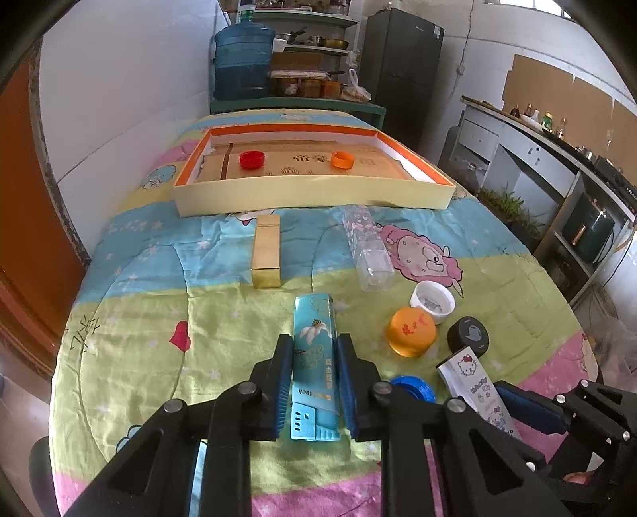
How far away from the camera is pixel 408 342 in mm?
125

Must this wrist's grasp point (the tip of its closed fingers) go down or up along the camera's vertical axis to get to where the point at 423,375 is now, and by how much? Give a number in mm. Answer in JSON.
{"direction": "down", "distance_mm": 21}

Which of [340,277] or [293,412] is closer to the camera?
[293,412]

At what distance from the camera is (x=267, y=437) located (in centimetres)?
6.5

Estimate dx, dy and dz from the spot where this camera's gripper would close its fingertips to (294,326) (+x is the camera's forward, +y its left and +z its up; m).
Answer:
(-0.001, 0.011, 0.009)

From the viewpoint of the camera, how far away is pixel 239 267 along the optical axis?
0.163m

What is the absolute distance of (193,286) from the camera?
0.148 metres

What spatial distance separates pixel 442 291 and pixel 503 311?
74 millimetres

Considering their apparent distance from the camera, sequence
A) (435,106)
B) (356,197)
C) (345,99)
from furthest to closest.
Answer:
(435,106)
(345,99)
(356,197)

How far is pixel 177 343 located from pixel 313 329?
78 mm

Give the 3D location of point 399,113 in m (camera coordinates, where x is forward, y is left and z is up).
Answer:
(1.747, -0.763, 1.484)

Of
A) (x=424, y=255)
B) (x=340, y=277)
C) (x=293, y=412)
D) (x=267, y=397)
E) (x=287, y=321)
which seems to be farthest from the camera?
(x=424, y=255)

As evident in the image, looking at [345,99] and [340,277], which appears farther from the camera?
[345,99]

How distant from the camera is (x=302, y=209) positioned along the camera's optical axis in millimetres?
218

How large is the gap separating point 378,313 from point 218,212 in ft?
0.525

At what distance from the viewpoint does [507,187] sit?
1107 mm

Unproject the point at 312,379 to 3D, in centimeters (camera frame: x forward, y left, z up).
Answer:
(11.0, 0.1, -4.8)

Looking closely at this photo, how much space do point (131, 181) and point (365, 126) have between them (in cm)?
57.4

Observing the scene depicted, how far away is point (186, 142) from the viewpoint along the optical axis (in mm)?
367

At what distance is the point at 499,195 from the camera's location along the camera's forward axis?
108.8cm

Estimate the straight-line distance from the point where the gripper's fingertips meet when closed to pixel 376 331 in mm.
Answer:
38

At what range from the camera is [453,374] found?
107 millimetres

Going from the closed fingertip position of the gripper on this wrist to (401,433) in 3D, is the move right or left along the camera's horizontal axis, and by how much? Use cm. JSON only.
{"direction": "right", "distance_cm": 2.5}

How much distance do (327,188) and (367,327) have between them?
13.3 cm

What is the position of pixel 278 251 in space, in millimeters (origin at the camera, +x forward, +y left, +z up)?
(157, 24, 17)

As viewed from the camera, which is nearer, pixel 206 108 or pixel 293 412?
pixel 293 412

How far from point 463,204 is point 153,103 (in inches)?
20.80
